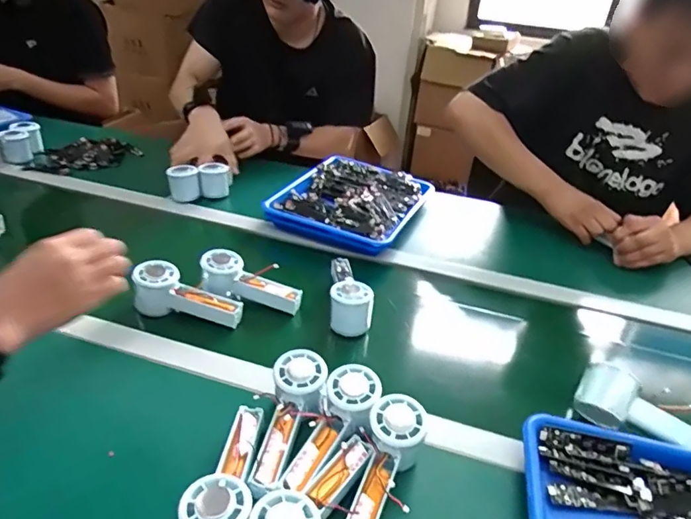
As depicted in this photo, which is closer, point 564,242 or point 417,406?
point 417,406

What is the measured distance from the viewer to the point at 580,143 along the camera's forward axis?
1003 millimetres

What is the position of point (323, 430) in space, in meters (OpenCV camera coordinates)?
(-0.022, 0.174, 0.494)

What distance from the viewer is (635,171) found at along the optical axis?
1.04 meters

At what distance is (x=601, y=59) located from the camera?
914mm

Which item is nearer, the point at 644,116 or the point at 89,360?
the point at 89,360

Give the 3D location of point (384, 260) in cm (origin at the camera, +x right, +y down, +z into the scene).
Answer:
(6.8, 0.2, 84.9)

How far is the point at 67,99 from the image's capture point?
4.693 ft

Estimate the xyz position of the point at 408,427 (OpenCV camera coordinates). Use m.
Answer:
(0.063, 0.166, 0.480)

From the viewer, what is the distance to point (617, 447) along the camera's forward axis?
0.52 meters

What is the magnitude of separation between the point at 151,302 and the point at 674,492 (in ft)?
2.11

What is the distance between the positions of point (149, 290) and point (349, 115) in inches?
33.78

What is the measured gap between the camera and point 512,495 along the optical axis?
0.48 metres

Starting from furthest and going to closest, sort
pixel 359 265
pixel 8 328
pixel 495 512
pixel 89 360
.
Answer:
pixel 359 265 > pixel 89 360 > pixel 495 512 > pixel 8 328

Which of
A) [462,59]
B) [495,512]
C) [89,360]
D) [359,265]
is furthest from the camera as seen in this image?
[462,59]

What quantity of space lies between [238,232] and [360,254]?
0.26 m

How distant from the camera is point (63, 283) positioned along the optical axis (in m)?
0.45

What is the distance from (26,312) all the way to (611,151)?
1063 mm

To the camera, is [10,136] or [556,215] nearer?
[556,215]

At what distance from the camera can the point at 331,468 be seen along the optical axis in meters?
0.47

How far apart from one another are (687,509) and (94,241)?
642 mm

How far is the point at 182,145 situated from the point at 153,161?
0.629ft

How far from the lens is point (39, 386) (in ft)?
1.98
